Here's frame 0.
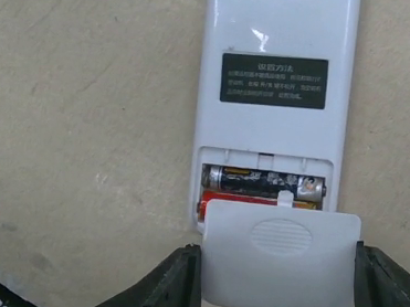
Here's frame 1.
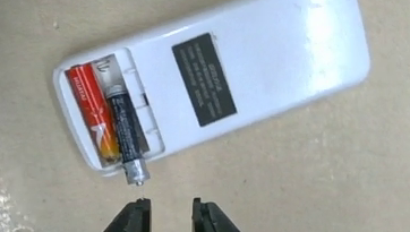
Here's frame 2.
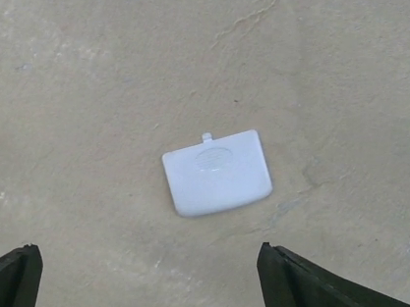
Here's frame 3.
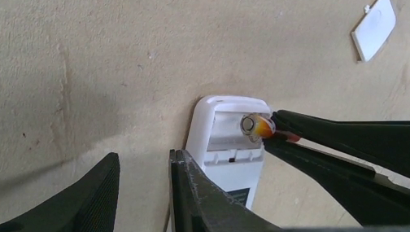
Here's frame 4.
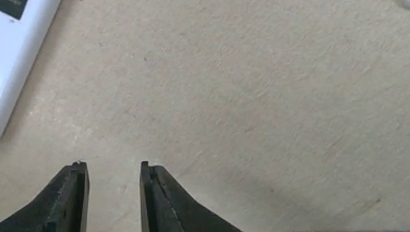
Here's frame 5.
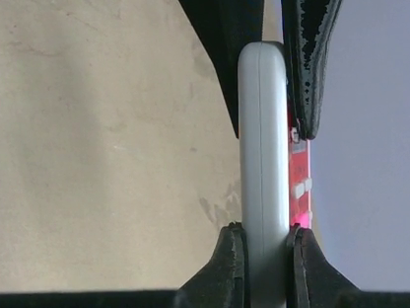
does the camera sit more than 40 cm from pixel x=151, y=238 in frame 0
no
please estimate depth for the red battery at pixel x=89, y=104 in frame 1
20.5 cm
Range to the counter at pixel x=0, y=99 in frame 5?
30.6 cm
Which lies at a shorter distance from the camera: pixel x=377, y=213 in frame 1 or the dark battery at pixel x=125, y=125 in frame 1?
the dark battery at pixel x=125, y=125 in frame 1
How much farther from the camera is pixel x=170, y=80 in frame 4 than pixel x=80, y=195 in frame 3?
11.8 cm
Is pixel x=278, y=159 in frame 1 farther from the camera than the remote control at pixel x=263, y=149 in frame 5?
yes
